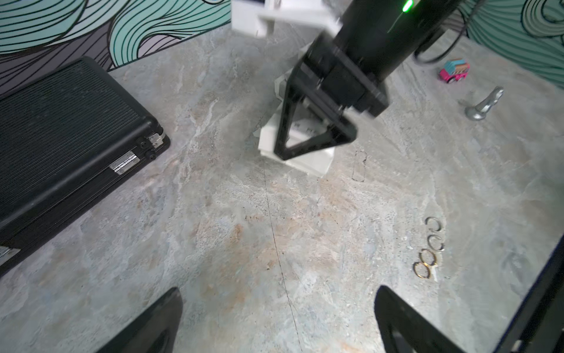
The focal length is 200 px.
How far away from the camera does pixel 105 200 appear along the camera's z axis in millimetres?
295

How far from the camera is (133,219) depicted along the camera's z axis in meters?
0.283

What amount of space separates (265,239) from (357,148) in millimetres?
207

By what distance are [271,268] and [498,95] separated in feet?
1.473

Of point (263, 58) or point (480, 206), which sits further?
point (263, 58)

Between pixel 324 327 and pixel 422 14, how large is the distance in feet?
0.915

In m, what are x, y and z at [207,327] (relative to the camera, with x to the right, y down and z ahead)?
(-0.083, 0.161, 0.230)

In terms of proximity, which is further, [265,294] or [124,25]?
[124,25]

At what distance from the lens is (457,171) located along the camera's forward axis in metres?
0.320

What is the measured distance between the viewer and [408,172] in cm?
31.8

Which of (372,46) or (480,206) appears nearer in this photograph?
(372,46)

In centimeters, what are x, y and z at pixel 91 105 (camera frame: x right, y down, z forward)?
(-28.0, -10.5, 29.5)

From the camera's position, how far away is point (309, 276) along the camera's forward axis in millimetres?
253

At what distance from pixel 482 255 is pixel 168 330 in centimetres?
37.1

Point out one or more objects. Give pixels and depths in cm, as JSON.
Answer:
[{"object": "pink-and-teal toy", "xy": [453, 71], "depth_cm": 38.5}]

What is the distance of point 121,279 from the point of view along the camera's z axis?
0.250m

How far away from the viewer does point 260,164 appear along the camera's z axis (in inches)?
12.68

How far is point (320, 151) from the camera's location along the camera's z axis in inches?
7.23
